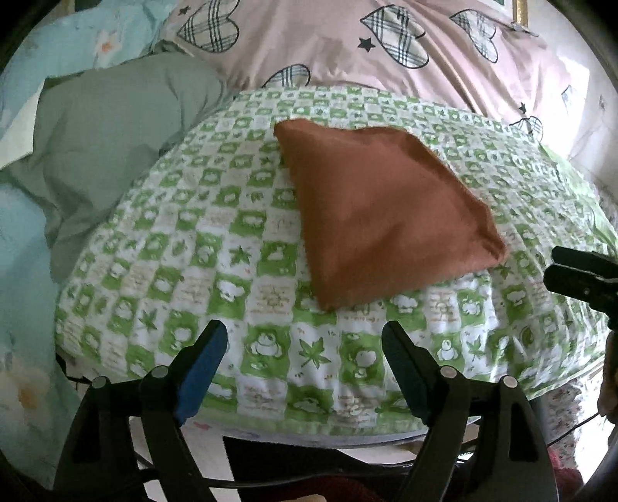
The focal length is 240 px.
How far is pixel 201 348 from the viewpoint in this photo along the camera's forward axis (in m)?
0.090

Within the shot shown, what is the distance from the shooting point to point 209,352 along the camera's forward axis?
9.5 cm

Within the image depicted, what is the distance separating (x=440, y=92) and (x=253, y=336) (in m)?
0.745

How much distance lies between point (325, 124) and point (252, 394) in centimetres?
46.1

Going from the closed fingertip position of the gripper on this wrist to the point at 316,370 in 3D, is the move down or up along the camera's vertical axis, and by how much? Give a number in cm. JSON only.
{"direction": "down", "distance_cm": 5.2}

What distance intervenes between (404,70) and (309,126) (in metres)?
0.417

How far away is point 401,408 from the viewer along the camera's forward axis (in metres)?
0.158

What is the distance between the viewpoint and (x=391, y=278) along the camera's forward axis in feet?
0.637

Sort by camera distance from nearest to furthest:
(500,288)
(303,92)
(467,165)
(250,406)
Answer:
(250,406) < (500,288) < (467,165) < (303,92)

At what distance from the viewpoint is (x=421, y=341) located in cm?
18.1

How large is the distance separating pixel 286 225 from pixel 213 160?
0.690 ft

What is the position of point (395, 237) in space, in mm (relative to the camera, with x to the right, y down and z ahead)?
(86, -20, 213)

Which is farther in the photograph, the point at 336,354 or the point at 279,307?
the point at 279,307

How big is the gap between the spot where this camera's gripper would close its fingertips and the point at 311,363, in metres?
0.066

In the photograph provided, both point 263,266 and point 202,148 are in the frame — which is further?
point 202,148

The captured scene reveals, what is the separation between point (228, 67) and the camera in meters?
0.473

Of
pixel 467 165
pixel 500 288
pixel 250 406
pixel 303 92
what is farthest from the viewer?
pixel 303 92

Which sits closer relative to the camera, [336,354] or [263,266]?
[336,354]

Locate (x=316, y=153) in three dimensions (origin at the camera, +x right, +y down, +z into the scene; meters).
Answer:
(0.014, -0.124, 0.261)

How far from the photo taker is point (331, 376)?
171 mm

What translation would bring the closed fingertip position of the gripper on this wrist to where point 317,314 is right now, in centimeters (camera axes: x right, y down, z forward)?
(1.1, 1.2, 6.8)

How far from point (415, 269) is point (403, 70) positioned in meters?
0.591

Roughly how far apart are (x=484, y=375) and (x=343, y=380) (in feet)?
0.477

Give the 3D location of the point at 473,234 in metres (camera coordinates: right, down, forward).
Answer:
(0.200, -0.029, 0.231)

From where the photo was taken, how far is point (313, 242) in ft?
0.706

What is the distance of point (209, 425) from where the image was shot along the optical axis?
0.169 m

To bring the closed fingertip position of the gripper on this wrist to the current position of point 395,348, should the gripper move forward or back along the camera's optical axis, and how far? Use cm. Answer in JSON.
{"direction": "back", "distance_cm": 3.0}
